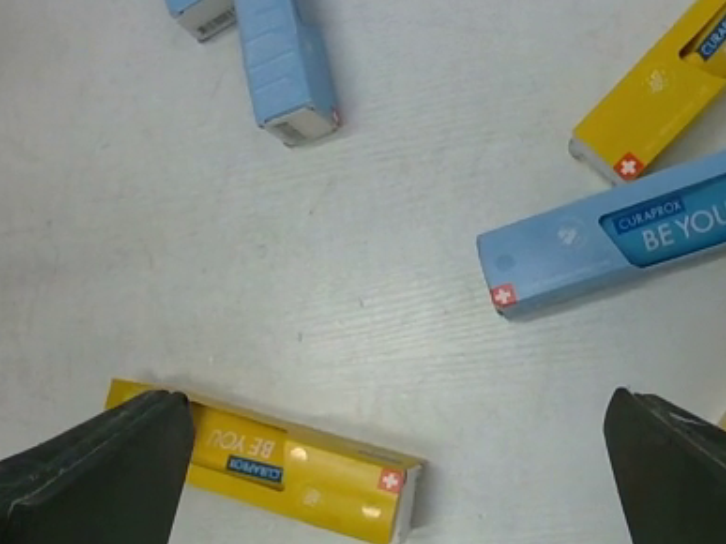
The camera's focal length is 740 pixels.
1. How far does the camera sit from point x=17, y=182?
Options: 70.2 in | 18.9 in | 29.3 in | 45.4 in
18.9 in
2. I want the one farther from the camera, point x=241, y=426 or point x=152, y=141.
Options: point x=152, y=141 | point x=241, y=426
point x=152, y=141
3. What's the z-distance of point x=411, y=503 from the camera?
Options: 13.7 in | 65.8 in | 144.2 in | 30.0 in
13.7 in
4. Do you think point x=514, y=514 or point x=169, y=314 is closer to the camera?
Options: point x=514, y=514 | point x=169, y=314
point x=514, y=514
5. What's the length of the vector from point x=122, y=4 to point x=411, y=503?
Options: 26.3 in | 13.9 in | 3.9 in | 7.4 in
13.9 in
6. Estimate depth: point x=122, y=4.
Options: 18.8 in | 40.6 in | 8.7 in | 4.0 in
18.8 in
